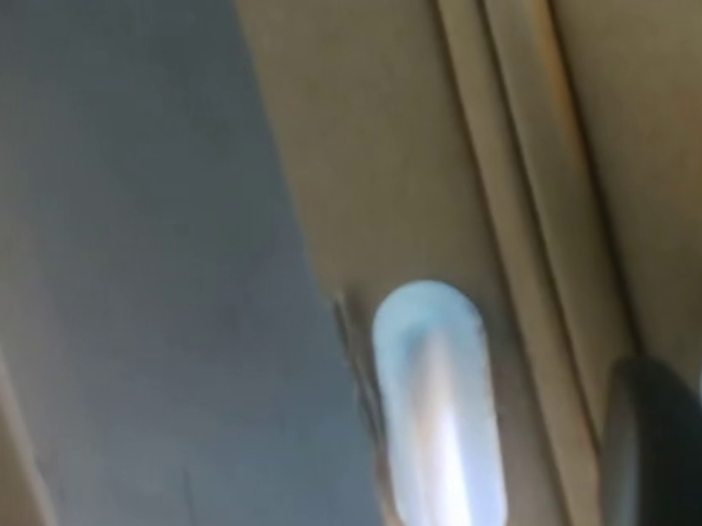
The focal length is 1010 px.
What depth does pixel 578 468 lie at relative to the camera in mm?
130

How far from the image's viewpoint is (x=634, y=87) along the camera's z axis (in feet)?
0.385

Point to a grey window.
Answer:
(94,243)

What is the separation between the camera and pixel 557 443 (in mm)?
130

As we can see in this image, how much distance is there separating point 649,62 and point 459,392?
0.155ft

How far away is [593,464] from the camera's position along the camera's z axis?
129 millimetres

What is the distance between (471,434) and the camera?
0.132 meters

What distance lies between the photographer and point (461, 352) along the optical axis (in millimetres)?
130

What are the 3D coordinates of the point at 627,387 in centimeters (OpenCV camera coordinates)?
(2.8, 1.3, 10.5)

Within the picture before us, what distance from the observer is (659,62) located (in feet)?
0.381

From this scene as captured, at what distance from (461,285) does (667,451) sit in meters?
0.048

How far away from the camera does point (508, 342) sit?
13.0 cm

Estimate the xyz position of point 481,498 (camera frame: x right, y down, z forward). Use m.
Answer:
(0.017, 0.031, 0.134)

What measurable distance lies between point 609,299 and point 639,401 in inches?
1.07
